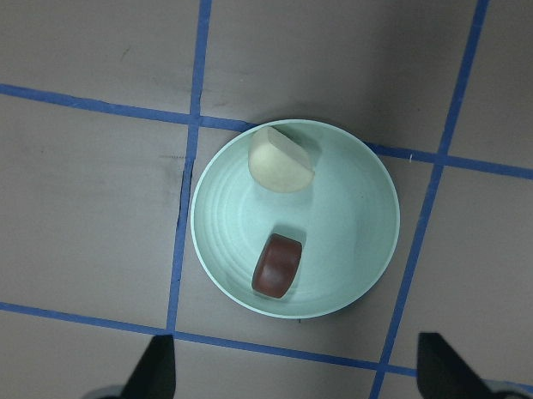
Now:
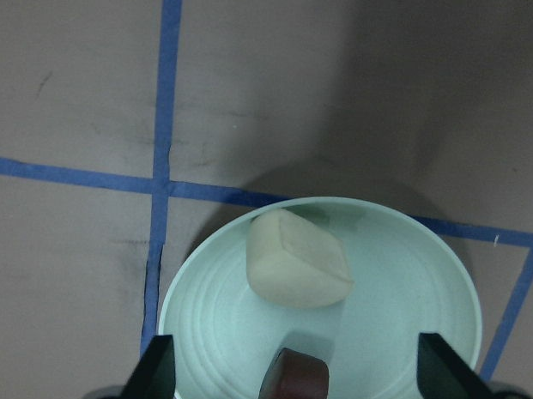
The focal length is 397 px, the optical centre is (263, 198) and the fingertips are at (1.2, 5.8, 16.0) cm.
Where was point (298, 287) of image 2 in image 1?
[279, 170]
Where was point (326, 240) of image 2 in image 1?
[298, 148]
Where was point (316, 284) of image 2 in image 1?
[291, 169]
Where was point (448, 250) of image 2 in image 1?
[375, 156]
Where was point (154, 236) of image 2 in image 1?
[188, 153]
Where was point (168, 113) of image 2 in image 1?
[201, 72]
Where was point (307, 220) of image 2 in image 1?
[286, 136]
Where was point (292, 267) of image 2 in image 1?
[275, 155]
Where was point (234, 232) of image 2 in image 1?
[241, 146]
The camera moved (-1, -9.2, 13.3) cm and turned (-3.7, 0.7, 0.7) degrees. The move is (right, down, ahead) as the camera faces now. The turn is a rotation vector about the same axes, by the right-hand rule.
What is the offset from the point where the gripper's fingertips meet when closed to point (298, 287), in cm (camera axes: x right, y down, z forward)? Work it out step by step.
Match in image 1: (279, 170)
Lens distortion: small
Without the rotation = (279, 170) rotated by (3.7, -0.7, -0.7) degrees = (274, 144)
Parallax in y = 144 - 287 = -143 px
Pixels from centre = 144 - 198 = -54 px
Depth = (focal length * move down - pixels from centre * move ahead) / parallax = (397 * (-9.2) - (-54) * 13.3) / (-143) = (-3652.4 - (-718.2)) / (-143) = -2934.2 / (-143) = 20.5 cm
Right of the camera = (x - centre x) * depth / focal length = (298 - 263) * 20.5 / 397 = 1.8 cm
Down from the camera = (y - centre y) * depth / focal length = (287 - 198) * 20.5 / 397 = 4.6 cm
From the fingertips = (right, down, depth) - fingertips = (1.8, 4.6, 20.5) - (1.2, 5.8, 16.0) = (0.6, -1.2, 4.5) cm
Between the fingers? no
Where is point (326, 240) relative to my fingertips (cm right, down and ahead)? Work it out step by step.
Match in image 1: (298, 148)
Lens distortion: small
Without the rotation = (298, 148) rotated by (3.7, -0.7, -0.7) degrees = (293, 121)
Parallax in y = 121 - 240 = -119 px
Pixels from centre = 121 - 198 = -77 px
Depth = (focal length * move down - pixels from centre * move ahead) / parallax = (397 * (-9.2) - (-77) * 13.3) / (-119) = (-3652.4 - (-1024.1)) / (-119) = -2628.3 / (-119) = 22.1 cm
Right of the camera = (x - centre x) * depth / focal length = (326 - 263) * 22.1 / 397 = 3.5 cm
Down from the camera = (y - centre y) * depth / focal length = (240 - 198) * 22.1 / 397 = 2.3 cm
From the fingertips = (right, down, depth) - fingertips = (3.5, 2.3, 22.1) - (1.2, 5.8, 16.0) = (2.3, -3.5, 6.1) cm
Between the fingers? no
